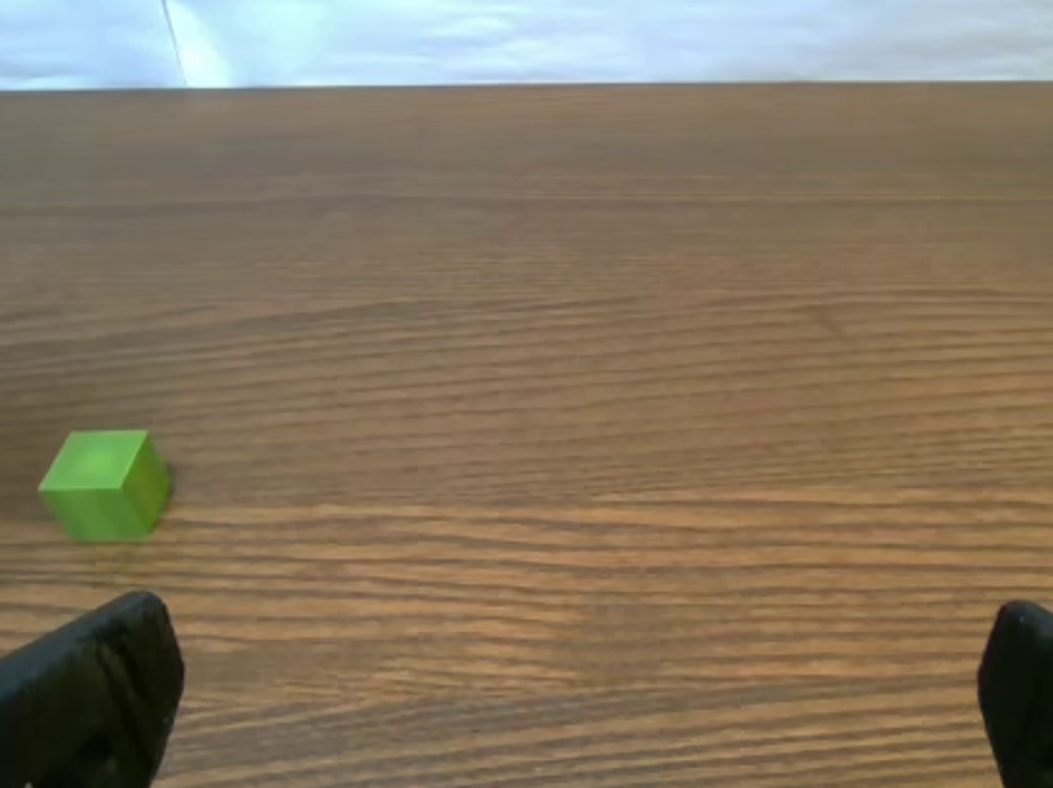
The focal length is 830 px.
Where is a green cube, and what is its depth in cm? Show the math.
Position in the image: (107, 484)
Endpoints: (104, 431), (104, 540)
Size in pixels = 540 - 431 = 109 px
Actual size ~ 3.7 cm
Distance from the camera = focal length * actual size / size in pixels = 830 * 3.7 / 109 = 28.2 cm
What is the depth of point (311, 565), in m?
0.270
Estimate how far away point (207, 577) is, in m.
0.265
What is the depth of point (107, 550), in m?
0.273
